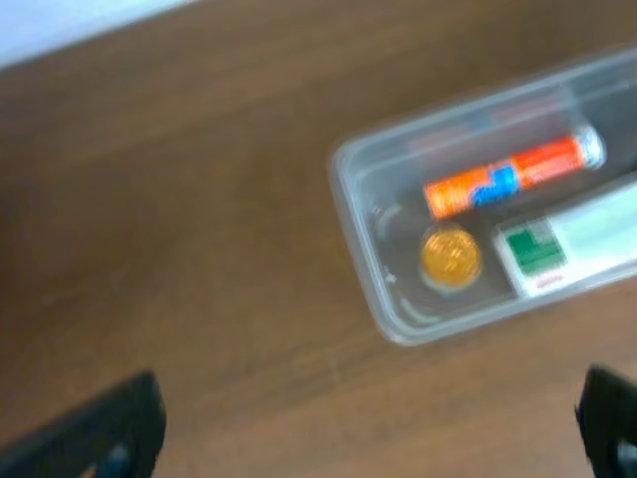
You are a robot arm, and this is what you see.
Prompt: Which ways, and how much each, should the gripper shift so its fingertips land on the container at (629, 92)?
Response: 8 inches right, then 1 inch up, then 11 inches forward

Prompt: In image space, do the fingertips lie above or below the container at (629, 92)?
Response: below

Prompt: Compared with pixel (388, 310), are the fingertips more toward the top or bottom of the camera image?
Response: bottom

